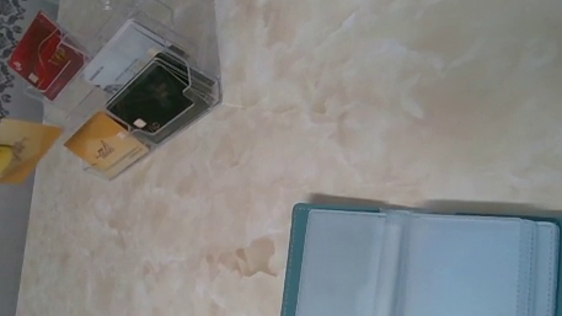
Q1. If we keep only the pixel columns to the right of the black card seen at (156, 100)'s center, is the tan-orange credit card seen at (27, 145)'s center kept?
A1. No

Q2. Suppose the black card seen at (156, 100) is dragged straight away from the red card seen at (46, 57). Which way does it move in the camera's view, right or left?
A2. Right

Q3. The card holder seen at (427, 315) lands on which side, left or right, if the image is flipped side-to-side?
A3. Left

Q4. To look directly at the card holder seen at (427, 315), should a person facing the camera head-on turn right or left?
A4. Left

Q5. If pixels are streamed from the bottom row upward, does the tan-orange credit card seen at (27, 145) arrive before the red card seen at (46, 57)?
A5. Yes

